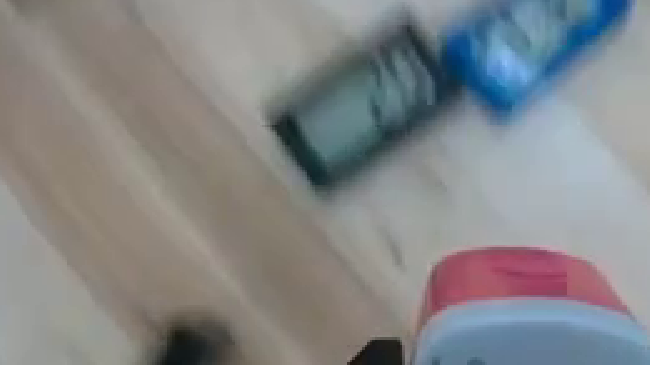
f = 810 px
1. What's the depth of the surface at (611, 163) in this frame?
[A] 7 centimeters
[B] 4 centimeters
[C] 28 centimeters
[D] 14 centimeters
C
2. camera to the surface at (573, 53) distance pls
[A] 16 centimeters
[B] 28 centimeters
B
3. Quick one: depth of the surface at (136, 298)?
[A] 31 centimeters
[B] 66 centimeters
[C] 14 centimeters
A
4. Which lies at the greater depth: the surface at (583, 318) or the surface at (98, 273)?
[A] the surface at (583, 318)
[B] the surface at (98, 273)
B
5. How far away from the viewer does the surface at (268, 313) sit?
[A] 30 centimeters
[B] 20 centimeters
A
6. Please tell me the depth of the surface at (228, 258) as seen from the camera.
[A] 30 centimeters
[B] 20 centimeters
A
